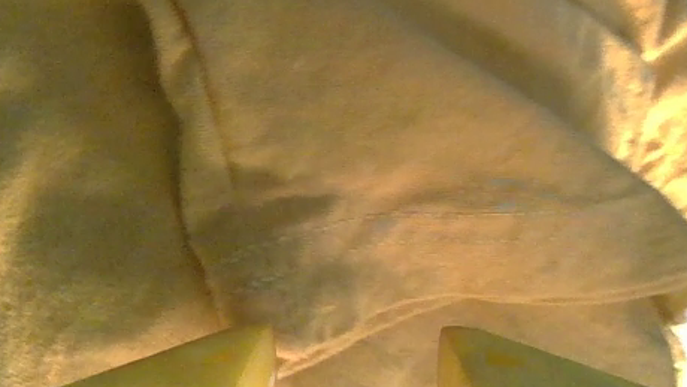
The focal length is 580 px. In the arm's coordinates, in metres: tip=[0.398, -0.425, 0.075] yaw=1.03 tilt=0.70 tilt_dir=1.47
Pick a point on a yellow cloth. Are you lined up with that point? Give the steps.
Yellow cloth: at (442, 105)
Spot straight below the gripper: (301, 316)
Error right in the picture ≈ 0.034 m
Error up in the picture ≈ 0.037 m
Picture right, in the arm's axes = (cos(yaw), sin(yaw)) = (cos(1.03), sin(1.03)) = (0.515, 0.857)
Picture up, in the arm's axes = (-sin(yaw), cos(yaw)) = (-0.857, 0.515)
Move = error right × picture right + error up × picture up = 0.034 × (0.515, 0.857) + 0.037 × (-0.857, 0.515) = (-0.014, 0.048) m
Goal = tip + move = (0.398, -0.425) + (-0.014, 0.048) = (0.384, -0.377) m
Length of the move = √((-0.014)² + 0.048²) = 0.050 m
Lined up (within 0.02 m)? 0.050 ≥ 0.02, so no
